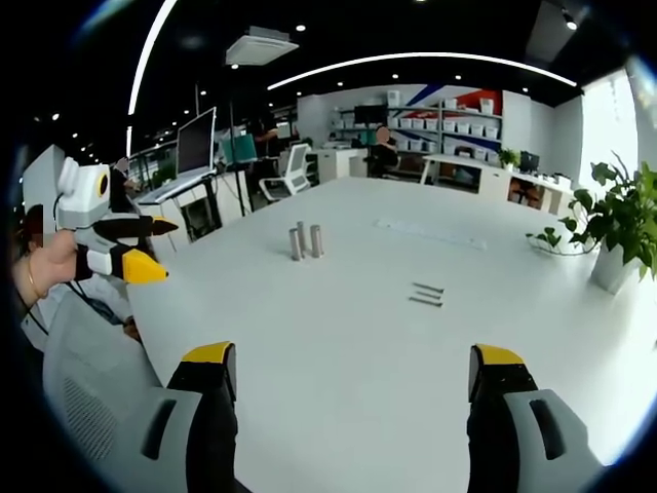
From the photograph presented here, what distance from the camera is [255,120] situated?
5.604 ft

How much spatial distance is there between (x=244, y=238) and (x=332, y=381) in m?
0.444

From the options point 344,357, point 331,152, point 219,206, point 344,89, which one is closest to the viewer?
point 344,357

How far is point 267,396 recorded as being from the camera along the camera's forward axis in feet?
0.608

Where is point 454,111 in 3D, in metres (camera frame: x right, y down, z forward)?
(2.689, -3.337, 3.940)

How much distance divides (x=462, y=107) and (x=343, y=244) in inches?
220.99

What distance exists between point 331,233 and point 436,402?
1.422 ft

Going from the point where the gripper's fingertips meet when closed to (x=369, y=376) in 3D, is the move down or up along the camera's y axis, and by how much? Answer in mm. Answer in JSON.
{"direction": "down", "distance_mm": 78}

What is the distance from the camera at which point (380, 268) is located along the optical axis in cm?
39.4

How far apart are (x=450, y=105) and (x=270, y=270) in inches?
223.45

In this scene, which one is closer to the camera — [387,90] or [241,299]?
[241,299]

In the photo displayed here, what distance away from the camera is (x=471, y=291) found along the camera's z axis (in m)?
0.318

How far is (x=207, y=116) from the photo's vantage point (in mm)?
565

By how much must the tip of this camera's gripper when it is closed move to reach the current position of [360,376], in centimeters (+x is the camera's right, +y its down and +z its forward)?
(1.6, 7.8, 8.6)

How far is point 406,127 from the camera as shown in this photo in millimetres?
4849

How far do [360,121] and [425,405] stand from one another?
453.8 centimetres

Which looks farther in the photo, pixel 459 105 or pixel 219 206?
pixel 459 105

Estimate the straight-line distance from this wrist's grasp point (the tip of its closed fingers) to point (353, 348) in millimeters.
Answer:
134

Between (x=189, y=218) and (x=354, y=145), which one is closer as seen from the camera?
(x=189, y=218)

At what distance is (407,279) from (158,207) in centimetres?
199.0

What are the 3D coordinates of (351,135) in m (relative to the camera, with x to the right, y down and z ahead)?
(0.255, -3.260, 5.558)

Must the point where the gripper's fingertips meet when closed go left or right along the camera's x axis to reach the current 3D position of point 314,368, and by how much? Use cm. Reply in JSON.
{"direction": "left", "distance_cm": 3.6}

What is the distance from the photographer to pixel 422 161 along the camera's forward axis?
15.800 ft

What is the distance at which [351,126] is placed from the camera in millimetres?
5479

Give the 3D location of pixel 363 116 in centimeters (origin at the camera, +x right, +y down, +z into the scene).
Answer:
(42.1, -263.6, 370.5)

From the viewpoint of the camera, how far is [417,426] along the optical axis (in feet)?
0.490

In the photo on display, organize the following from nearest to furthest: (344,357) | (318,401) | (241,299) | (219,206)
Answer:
1. (318,401)
2. (344,357)
3. (241,299)
4. (219,206)
